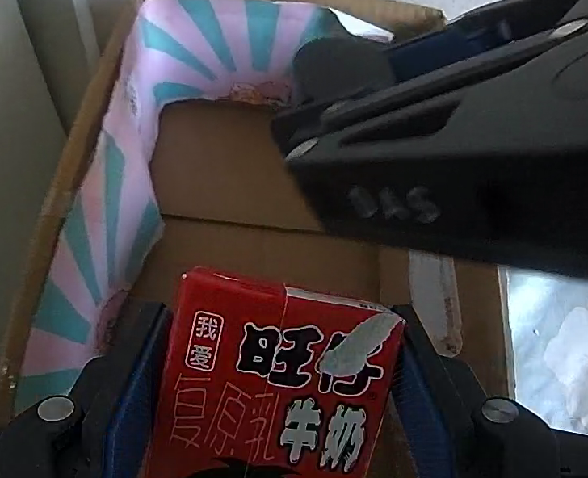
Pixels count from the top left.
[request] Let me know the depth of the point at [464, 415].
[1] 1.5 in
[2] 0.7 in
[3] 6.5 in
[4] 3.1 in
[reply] [4] 3.1 in
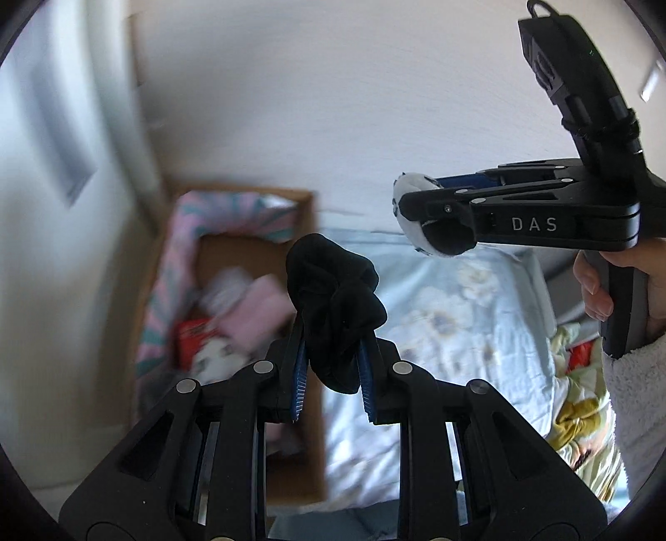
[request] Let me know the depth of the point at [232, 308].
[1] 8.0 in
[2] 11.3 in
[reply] [2] 11.3 in
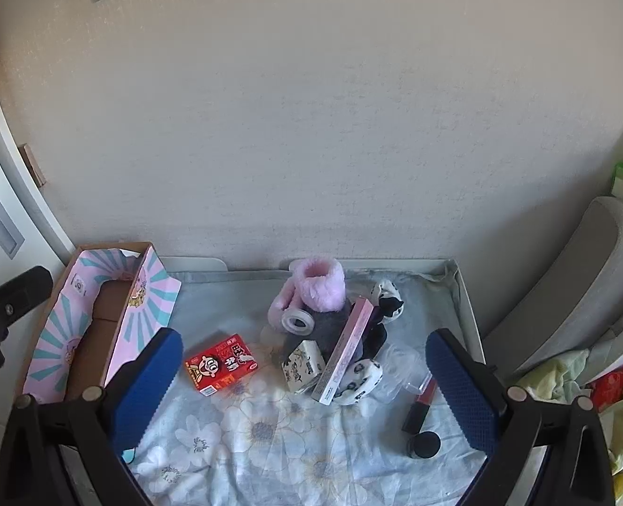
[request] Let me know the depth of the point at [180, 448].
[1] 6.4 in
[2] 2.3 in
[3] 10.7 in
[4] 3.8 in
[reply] [3] 10.7 in
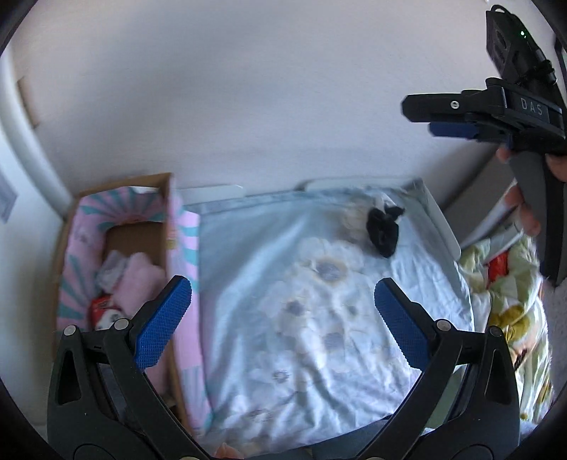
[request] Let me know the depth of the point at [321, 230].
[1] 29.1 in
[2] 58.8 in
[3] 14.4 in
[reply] [3] 14.4 in
